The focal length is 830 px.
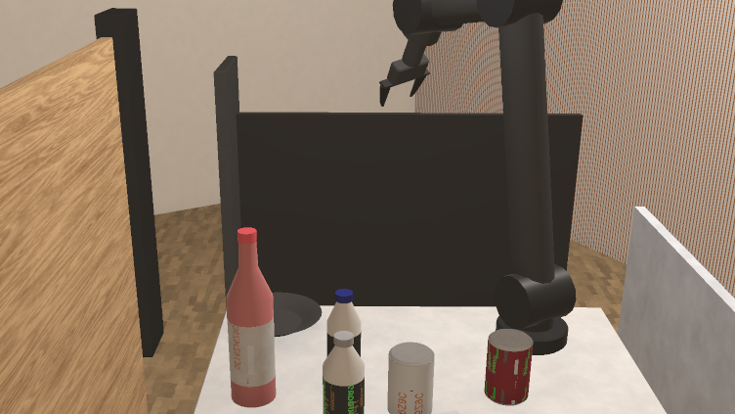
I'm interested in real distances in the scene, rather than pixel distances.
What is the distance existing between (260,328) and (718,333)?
0.717 meters

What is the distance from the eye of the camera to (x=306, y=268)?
6.723ft

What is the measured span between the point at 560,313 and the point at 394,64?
62.4 cm

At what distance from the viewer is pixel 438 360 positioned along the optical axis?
1.524 metres

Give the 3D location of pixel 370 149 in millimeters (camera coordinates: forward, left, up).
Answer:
(1949, -8, 135)

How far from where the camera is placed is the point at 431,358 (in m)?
1.317

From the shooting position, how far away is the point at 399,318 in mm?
1680

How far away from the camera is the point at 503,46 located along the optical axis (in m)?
1.478

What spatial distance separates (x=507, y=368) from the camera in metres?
1.360

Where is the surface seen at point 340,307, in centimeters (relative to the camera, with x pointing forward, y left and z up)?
(137.8, 4.5, -16.8)

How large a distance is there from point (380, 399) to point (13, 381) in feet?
1.936

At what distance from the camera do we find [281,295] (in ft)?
5.670

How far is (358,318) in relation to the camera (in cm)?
139.3

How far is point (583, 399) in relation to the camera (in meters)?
1.408

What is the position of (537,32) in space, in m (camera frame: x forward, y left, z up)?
(1.459, -0.296, 0.304)
